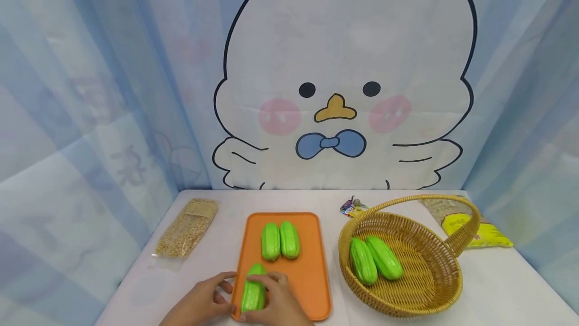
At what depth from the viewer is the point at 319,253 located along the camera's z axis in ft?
1.877

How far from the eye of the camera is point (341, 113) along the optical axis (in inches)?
24.09

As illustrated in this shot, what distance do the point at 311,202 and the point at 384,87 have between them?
1.427ft

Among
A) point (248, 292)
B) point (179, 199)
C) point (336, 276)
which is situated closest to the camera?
point (248, 292)

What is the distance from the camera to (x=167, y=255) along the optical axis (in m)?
0.559

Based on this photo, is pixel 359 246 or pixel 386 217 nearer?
pixel 359 246

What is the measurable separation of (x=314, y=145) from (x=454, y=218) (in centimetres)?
45.6

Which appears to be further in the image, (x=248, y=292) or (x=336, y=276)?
(x=336, y=276)

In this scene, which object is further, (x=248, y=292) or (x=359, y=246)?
(x=359, y=246)

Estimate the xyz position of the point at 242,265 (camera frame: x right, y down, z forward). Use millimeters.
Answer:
(-111, 275, 541)

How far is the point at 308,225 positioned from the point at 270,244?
14.2cm

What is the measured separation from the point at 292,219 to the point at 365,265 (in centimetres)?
24.7

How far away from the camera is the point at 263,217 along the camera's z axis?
0.667 meters

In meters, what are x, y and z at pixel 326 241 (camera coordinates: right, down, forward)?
(0.107, 0.231, 0.601)

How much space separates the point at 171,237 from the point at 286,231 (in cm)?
30.8

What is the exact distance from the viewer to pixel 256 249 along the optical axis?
1.893 ft

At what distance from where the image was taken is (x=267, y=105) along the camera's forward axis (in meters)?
0.571

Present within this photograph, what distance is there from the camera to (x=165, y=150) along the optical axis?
68.7 centimetres

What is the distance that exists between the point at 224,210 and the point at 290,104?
15.89 inches

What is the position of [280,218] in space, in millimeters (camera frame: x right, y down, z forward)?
(-23, 182, 668)

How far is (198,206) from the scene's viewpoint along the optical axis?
678mm

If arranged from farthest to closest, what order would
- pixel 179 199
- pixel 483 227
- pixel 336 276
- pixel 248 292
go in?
pixel 179 199, pixel 483 227, pixel 336 276, pixel 248 292

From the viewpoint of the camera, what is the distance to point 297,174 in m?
0.747
